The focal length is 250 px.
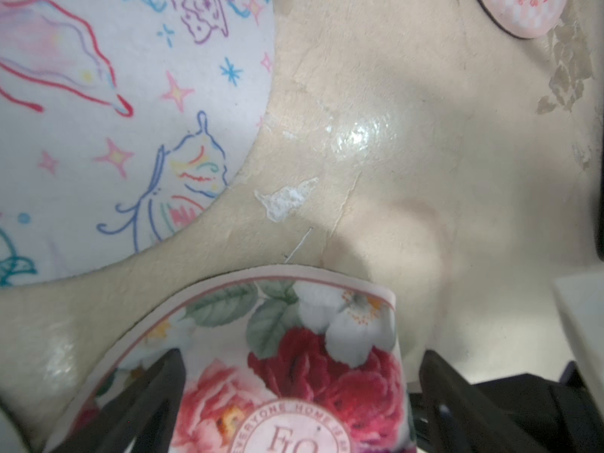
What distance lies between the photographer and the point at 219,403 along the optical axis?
0.322 ft

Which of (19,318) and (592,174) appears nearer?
(19,318)

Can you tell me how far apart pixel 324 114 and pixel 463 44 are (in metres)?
0.114

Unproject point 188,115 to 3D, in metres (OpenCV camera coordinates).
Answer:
(-0.041, -0.038, 0.092)

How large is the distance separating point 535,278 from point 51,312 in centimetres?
30.8

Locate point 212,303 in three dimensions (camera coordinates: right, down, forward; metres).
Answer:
(-0.035, 0.028, 0.101)

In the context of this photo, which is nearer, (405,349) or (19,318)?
(19,318)

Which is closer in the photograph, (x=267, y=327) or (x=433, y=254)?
(x=267, y=327)

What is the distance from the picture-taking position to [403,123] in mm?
137

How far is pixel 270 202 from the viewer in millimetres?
108

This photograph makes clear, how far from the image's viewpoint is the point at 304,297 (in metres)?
0.114

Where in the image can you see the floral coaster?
(310, 353)

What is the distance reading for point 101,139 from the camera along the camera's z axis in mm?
83

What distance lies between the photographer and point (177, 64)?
90 mm

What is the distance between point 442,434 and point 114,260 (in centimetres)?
12.0

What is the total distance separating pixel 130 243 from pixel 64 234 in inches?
0.68

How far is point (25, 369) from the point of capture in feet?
0.262

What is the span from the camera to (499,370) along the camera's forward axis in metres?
0.197
